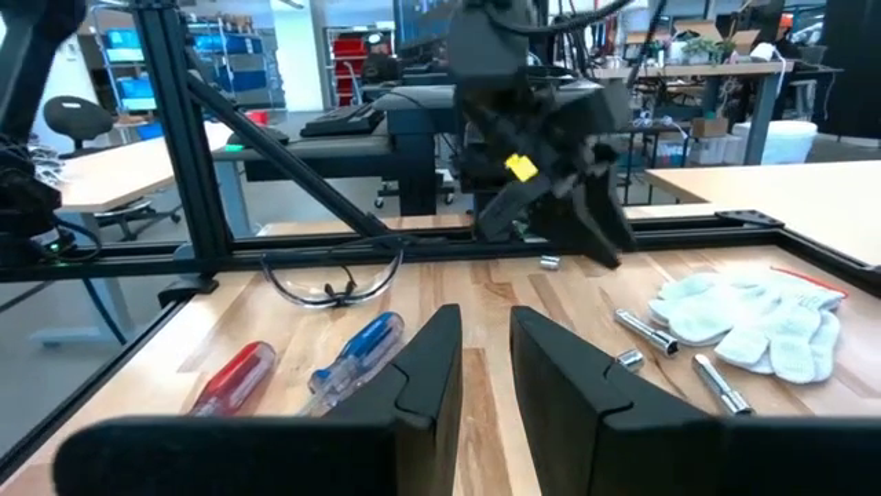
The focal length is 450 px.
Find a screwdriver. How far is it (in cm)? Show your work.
Pixel: (230, 386)
Opposite edges: (219, 371), (248, 396)
Span in pixels = sqrt((248 - 219)**2 + (396 - 371)**2) = 38 px
Actual span ~ 2.8 cm
Depth = focal length * actual span / span in pixels = 450 * 2.8 / 38 = 33.2 cm
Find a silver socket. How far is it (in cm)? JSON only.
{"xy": [662, 342], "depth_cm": 38.0}
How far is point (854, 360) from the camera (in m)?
0.36
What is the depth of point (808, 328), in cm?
37.5
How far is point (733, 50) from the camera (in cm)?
238.5
